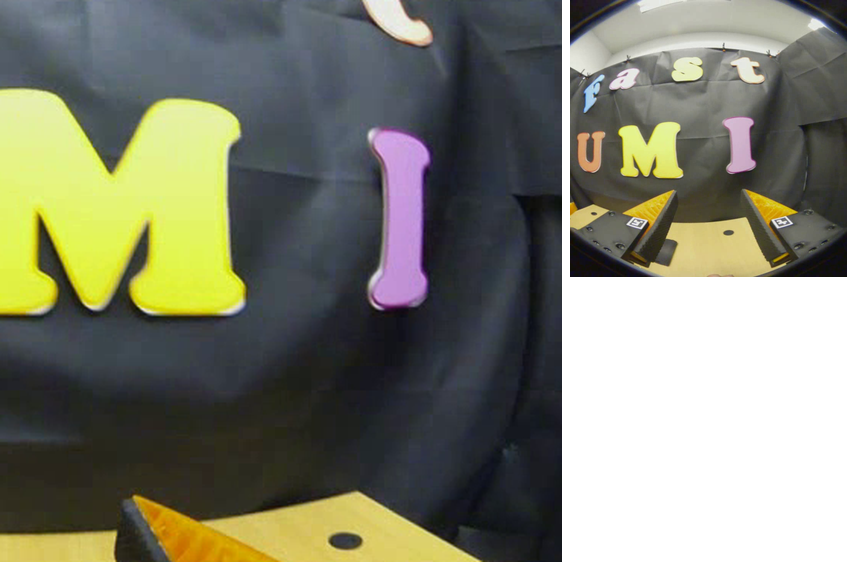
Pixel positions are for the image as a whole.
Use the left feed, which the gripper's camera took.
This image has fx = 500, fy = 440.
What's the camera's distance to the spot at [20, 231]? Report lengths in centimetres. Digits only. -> 46.5
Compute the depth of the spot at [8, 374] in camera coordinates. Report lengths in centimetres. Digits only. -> 45.1
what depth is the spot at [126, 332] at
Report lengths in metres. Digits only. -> 0.530
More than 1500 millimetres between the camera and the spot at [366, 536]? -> no
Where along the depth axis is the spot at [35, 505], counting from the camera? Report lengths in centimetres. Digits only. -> 49.0
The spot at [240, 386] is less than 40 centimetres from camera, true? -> no
